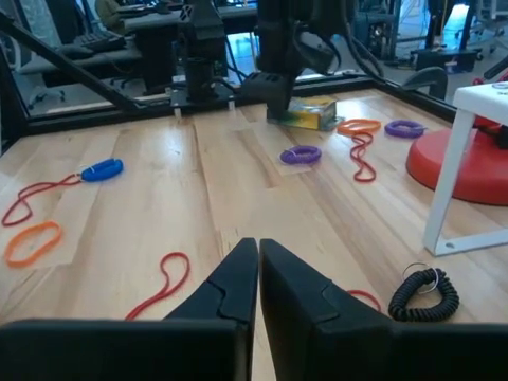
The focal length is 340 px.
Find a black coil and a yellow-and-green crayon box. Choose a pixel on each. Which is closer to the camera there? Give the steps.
Black coil: pixel (436, 313), depth ≈ 22.6 cm
Yellow-and-green crayon box: pixel (309, 114), depth ≈ 54.4 cm
Compare the depths: 22.6 < 54.4
Answer: black coil
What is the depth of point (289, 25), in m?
0.46
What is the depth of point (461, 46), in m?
3.60
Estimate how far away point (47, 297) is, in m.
0.28
